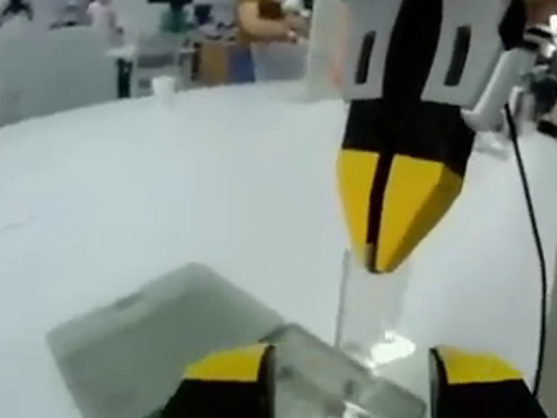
Tell me how far into the scene the table at (x=52, y=228) sits, measured from the camera.
15.7 inches

Of pixel (x=96, y=66) and pixel (x=445, y=14), which sits deeper in the scene?
pixel (x=96, y=66)

Let me know whether pixel (x=123, y=108) is farther from the camera than 20 inches. (Y/N)
Y

the depth at pixel (x=476, y=319)?
12.1 inches

How far apart, point to point, are the table at (x=52, y=228) and pixel (x=384, y=9)?
17.9 inches

